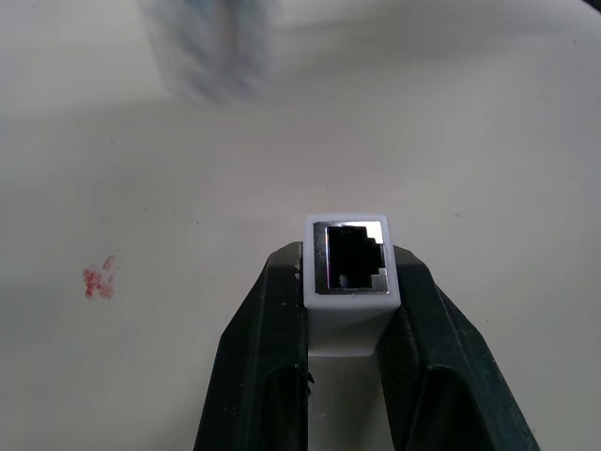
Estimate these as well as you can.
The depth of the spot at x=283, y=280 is seventy-five millimetres.
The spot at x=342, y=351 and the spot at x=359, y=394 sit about ten millimetres from each other.
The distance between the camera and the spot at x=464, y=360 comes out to sixty millimetres.
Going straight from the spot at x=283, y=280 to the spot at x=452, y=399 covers thirty-six millimetres.
